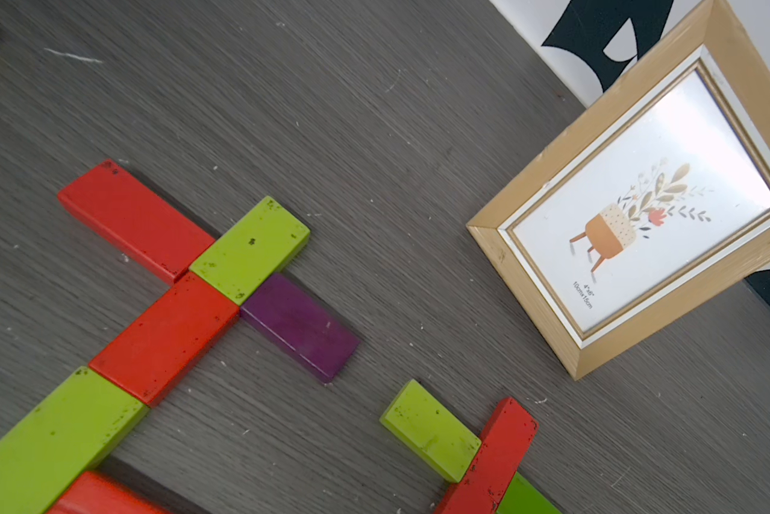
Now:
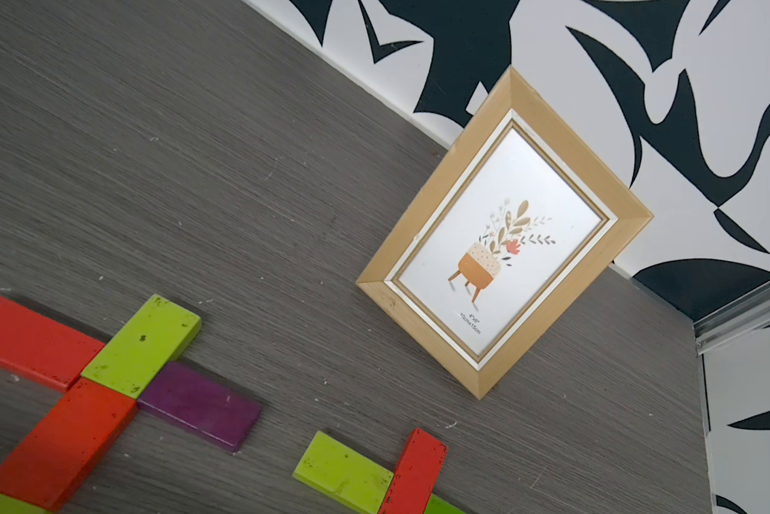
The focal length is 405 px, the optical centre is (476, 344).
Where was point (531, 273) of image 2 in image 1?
[670, 251]
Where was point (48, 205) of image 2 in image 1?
[170, 77]
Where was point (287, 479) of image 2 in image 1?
[373, 422]
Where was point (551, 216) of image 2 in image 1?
[714, 188]
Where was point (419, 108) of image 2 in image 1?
[549, 40]
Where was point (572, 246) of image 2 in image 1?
[731, 228]
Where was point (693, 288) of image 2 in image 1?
out of view
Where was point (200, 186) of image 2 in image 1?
[320, 86]
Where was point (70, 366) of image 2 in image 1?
[179, 257]
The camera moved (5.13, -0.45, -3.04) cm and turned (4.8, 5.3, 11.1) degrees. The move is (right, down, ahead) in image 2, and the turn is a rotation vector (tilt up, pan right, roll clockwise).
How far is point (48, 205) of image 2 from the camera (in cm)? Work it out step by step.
In image 1: (170, 77)
Lens distortion: small, but non-square pixels can throw off triangulation
Estimated depth ≈ 27.0 cm
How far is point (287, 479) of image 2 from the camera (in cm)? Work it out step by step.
In image 1: (373, 422)
Lens distortion: small, but non-square pixels can throw off triangulation
Estimated depth ≈ 26.5 cm
